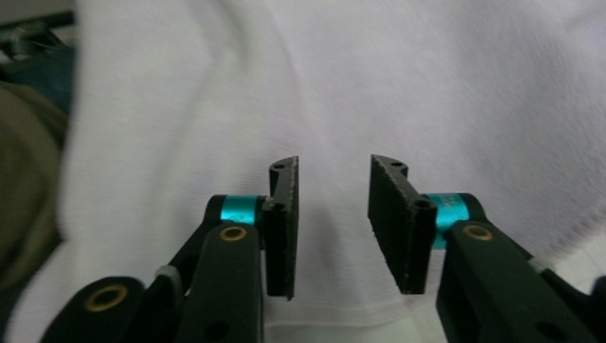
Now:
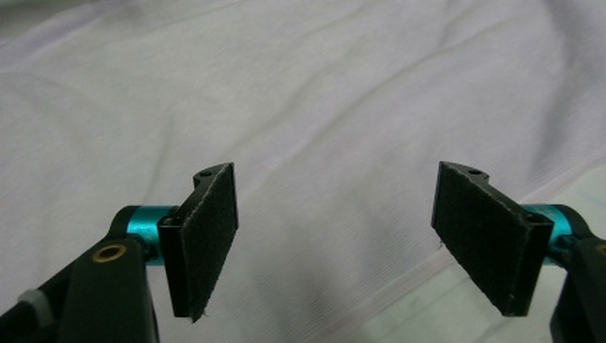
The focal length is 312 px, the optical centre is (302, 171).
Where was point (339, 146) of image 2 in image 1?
[529, 86]
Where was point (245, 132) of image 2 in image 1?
[421, 53]
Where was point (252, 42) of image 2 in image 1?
out of view
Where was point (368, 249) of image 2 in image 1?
[571, 192]
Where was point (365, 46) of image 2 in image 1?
out of view
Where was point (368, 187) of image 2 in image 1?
[565, 133]
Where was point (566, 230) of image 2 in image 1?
on the gripper
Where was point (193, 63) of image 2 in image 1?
out of view
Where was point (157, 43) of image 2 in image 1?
out of view
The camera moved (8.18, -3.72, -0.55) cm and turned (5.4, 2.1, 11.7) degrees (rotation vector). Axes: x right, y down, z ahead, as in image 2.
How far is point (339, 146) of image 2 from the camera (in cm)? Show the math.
Match in image 1: (529, 86)
Lens distortion: small
Without the rotation = (529, 86) rotated by (-5.4, -2.1, -11.7) degrees = (489, 78)
Disparity in x = 489 - 339 = 150 px
Pixels from centre = 489 - 302 = 187 px
Depth = (focal length * move right - pixels from centre * move ahead) / disparity = (312 * 8.18 - 187 * (-0.55)) / 150 = (2552.16 - (-102.85)) / 150 = 2655.01 / 150 = 17.7 cm
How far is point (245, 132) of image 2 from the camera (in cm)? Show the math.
Match in image 1: (421, 53)
Lens distortion: small
Without the rotation = (421, 53) rotated by (-5.4, -2.1, -11.7) degrees = (382, 67)
Disparity in x = 382 - 245 = 137 px
Pixels from centre = 382 - 302 = 80 px
Depth = (focal length * move right - pixels from centre * move ahead) / disparity = (312 * 8.18 - 80 * (-0.55)) / 137 = (2552.16 - (-44)) / 137 = 2596.16 / 137 = 19.0 cm
